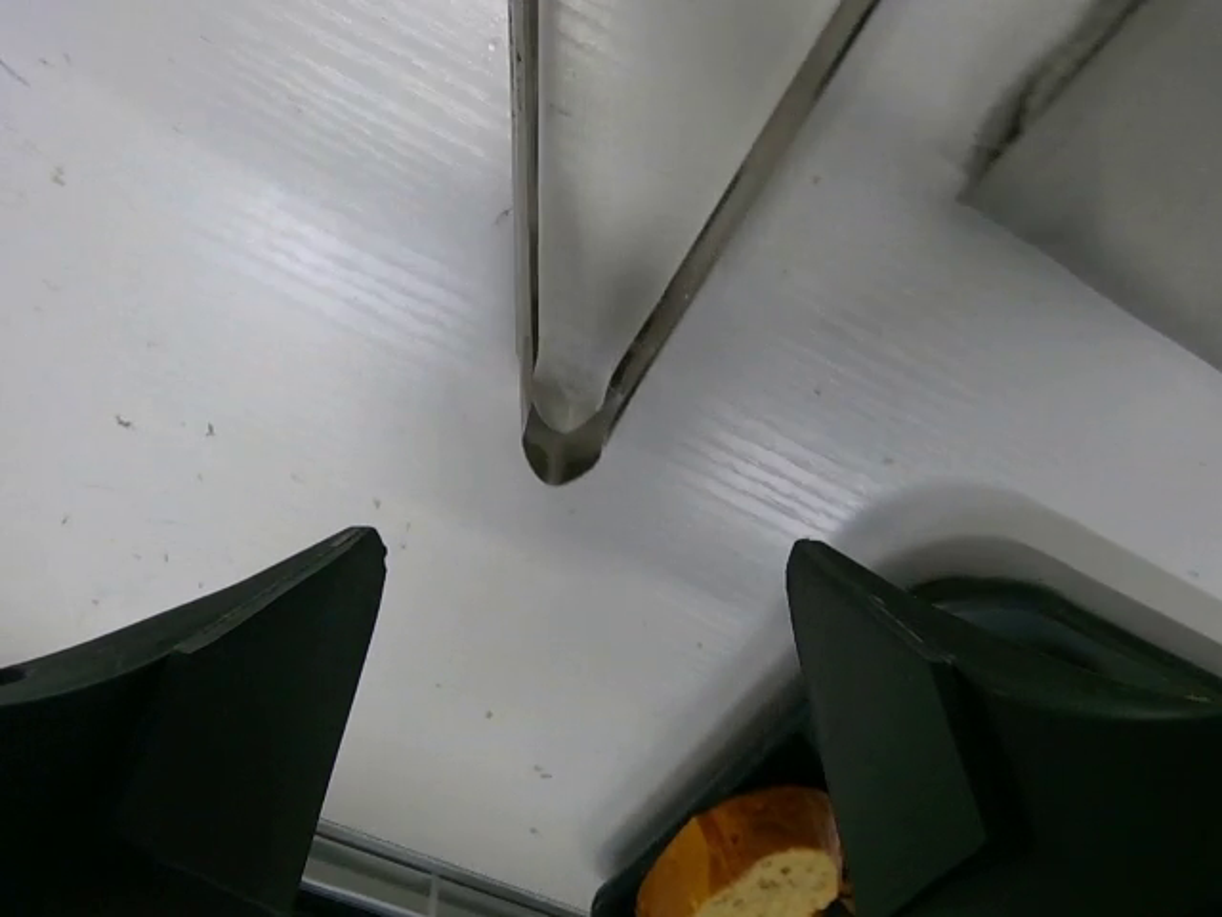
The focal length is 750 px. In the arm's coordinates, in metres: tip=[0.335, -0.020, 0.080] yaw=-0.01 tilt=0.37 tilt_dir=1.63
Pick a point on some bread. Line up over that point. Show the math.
Bread: pixel (760, 854)
Going straight down, the gripper lands at: (596, 414)
Gap right in the picture ≈ 0.054 m
Gap up in the picture ≈ -0.139 m
Picture right, in the arm's axes = (cos(yaw), sin(yaw)) = (cos(-0.01), sin(-0.01)) = (1.000, -0.010)
Picture up, in the arm's axes = (-sin(yaw), cos(yaw)) = (0.010, 1.000)
Move = gap right × picture right + gap up × picture up = 0.054 × (1.000, -0.010) + (-0.139) × (0.010, 1.000) = (0.053, -0.140) m
New position = tip + move = (0.335, -0.020) + (0.053, -0.140) = (0.388, -0.160) m
Length of the move = √(0.053² + (-0.140)²) = 0.150 m
Lined up before the move (within 0.02 m)? 0.150 ≥ 0.02, so no
